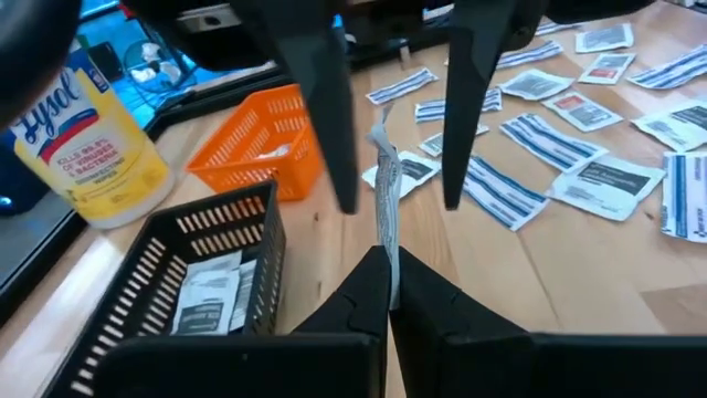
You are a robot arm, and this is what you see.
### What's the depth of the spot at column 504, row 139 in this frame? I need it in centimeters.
32 centimeters

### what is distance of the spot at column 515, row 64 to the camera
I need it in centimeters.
41 centimeters

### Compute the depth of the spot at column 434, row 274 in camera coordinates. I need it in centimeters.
8 centimeters

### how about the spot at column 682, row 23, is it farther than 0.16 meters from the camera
yes

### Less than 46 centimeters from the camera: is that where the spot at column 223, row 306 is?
yes

